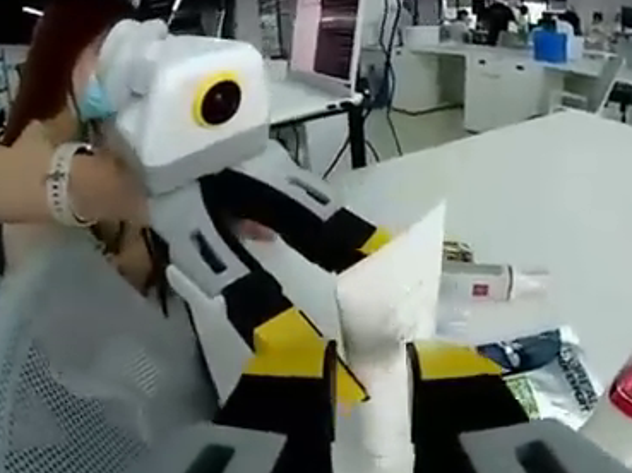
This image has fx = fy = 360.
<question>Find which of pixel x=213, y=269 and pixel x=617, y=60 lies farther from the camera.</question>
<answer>Pixel x=617, y=60</answer>
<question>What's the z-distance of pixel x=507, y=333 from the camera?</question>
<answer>11.2 inches</answer>
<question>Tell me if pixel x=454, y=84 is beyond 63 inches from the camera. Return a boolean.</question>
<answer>True</answer>
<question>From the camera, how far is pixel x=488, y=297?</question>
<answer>12.7 inches</answer>
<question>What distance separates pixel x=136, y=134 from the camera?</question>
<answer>5.8 inches</answer>
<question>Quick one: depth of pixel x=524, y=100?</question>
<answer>87.7 inches</answer>
